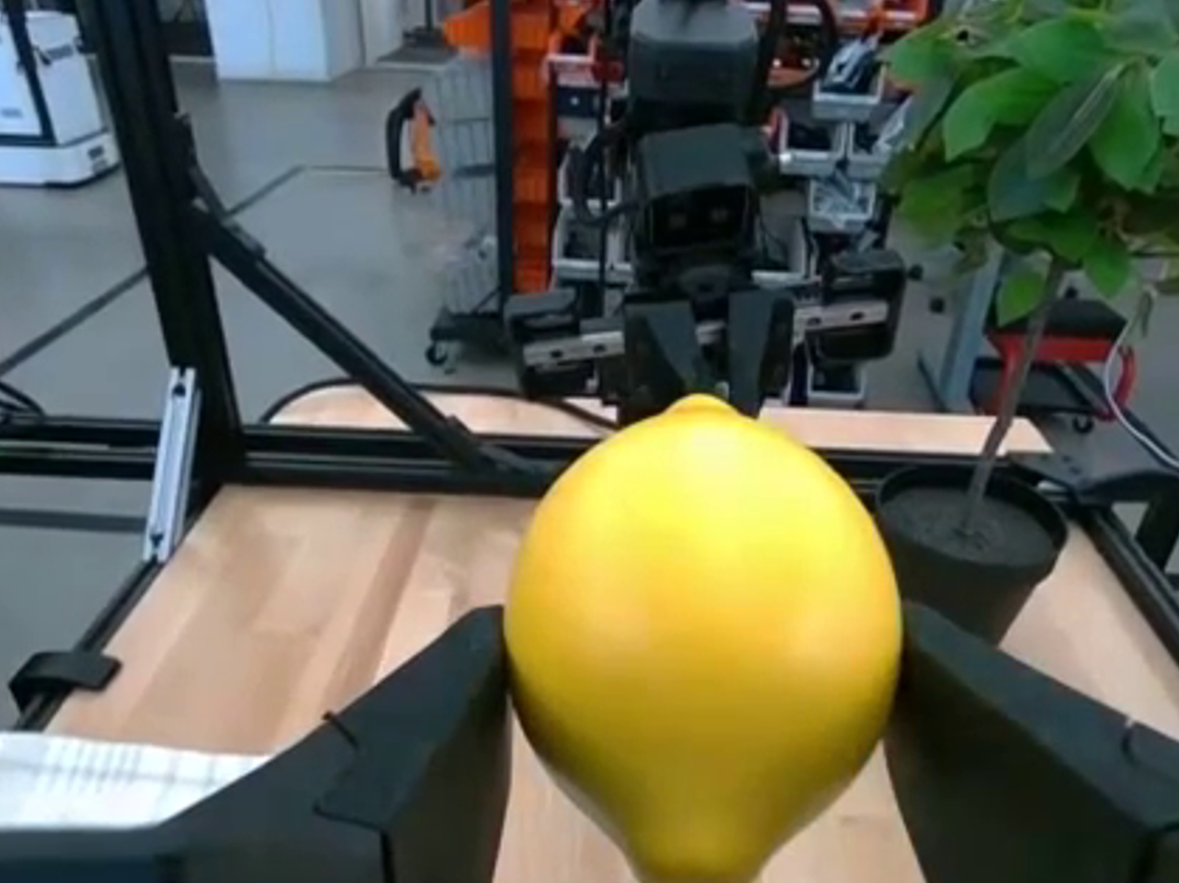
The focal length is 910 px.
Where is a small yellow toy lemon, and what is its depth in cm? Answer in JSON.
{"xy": [704, 611], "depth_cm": 8.1}
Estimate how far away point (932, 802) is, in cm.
8.8
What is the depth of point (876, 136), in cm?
220.2
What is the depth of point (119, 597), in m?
0.643
